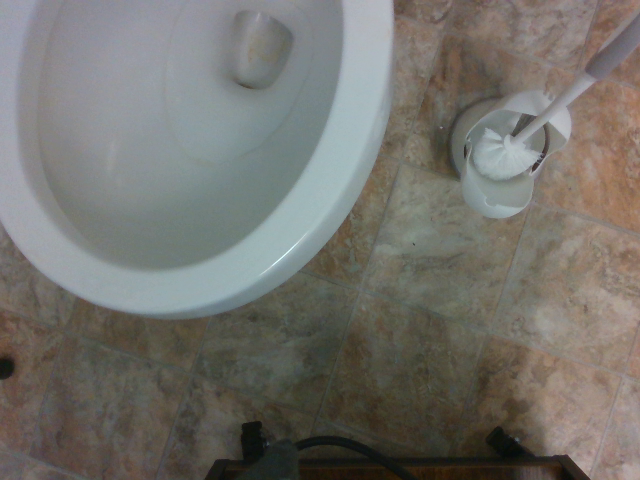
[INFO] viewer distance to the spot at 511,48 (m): 0.89
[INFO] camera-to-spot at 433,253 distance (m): 0.89
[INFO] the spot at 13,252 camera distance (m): 0.91
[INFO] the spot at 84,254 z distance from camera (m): 0.54
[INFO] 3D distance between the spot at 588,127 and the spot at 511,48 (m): 0.16
